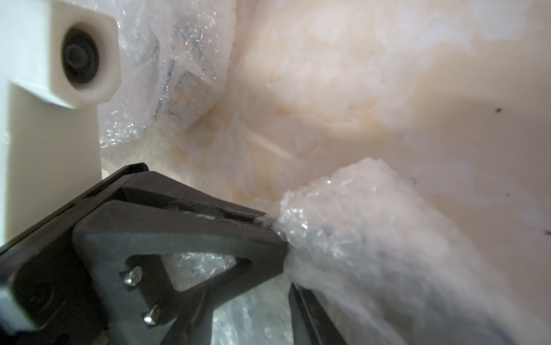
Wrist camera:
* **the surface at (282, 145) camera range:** 0.16 m
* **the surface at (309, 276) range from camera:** 0.09 m
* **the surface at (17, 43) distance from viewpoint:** 0.06 m
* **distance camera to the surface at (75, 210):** 0.08 m
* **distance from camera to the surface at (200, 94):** 0.16 m
